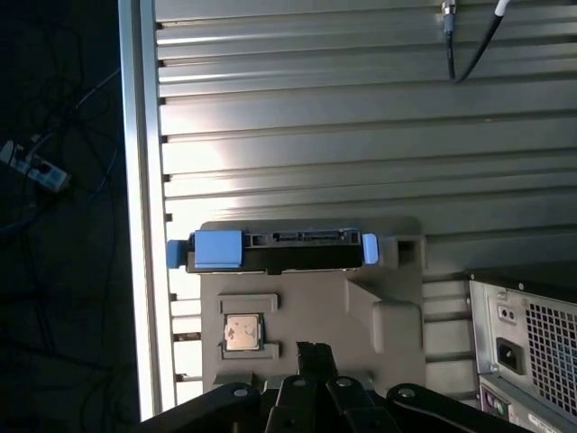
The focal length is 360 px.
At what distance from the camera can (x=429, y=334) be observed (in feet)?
1.170

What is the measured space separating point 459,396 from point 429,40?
0.367 metres

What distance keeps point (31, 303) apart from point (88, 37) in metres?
0.914

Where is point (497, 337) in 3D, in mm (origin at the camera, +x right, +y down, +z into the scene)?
(195, 109, 330)

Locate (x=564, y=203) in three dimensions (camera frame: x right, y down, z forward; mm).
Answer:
(285, -18, 364)

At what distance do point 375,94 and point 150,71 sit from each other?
23.3cm

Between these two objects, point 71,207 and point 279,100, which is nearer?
point 279,100

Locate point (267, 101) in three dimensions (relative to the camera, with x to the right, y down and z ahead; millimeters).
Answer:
(-22, -122, 364)

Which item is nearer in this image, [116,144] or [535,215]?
[535,215]

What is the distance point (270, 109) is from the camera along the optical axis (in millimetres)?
364

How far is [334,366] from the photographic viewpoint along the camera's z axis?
0.132m

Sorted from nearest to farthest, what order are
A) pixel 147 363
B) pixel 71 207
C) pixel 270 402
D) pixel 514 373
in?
pixel 270 402, pixel 514 373, pixel 147 363, pixel 71 207

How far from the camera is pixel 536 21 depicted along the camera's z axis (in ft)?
1.224

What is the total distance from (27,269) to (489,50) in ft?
4.475

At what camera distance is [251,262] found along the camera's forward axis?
7.93 inches

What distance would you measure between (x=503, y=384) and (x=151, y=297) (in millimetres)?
342

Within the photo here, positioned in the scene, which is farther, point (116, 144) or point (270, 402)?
point (116, 144)

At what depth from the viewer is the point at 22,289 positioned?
3.770 ft

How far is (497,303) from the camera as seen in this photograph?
0.330 metres

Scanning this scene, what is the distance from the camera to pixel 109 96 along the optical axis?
1.200 m

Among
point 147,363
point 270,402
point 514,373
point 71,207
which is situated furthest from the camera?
point 71,207

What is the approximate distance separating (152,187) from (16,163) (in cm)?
110.3

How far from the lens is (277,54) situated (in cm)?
36.6
